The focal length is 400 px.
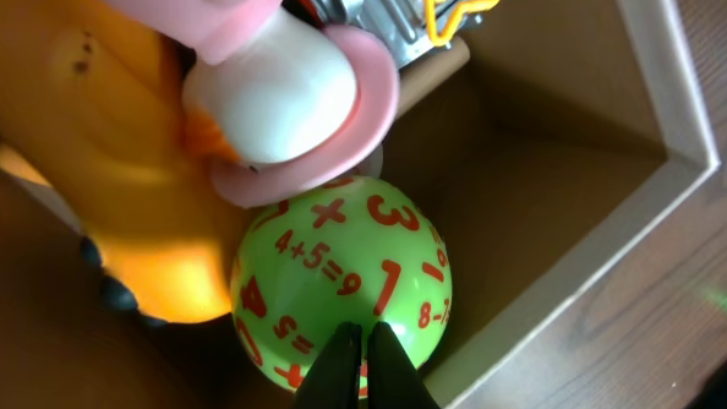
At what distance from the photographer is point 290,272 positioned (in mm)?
101

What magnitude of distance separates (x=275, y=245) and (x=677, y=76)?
118 mm

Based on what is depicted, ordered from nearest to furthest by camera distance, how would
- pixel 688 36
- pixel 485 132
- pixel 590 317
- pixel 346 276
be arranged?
pixel 346 276 < pixel 485 132 < pixel 688 36 < pixel 590 317

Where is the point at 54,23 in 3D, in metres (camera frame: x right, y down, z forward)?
(-0.076, -0.044, 0.095)

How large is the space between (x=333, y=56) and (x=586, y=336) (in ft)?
0.874

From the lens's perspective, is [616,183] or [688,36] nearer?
[616,183]

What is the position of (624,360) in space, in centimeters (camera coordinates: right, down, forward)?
(19.2, 11.5, 29.4)

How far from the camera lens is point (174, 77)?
11.1 cm

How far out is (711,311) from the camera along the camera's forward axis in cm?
31.1

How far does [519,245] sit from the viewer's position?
13.6 centimetres

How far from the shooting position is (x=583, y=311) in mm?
267

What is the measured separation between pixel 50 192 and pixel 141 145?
80 millimetres

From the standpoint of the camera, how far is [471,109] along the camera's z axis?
0.647ft

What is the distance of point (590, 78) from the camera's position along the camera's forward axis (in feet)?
0.429

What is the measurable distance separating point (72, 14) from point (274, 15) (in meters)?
0.050

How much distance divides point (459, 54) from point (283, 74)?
0.099 m

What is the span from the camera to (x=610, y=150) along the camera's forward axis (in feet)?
0.469

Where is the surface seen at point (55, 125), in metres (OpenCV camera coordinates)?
(-0.080, -0.021, 0.101)

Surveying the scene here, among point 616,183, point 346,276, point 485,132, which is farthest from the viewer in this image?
point 485,132

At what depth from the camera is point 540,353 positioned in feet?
0.865

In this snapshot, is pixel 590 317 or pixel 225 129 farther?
pixel 590 317

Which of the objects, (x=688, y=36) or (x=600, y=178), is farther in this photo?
(x=688, y=36)

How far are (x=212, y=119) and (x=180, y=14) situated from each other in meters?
0.027
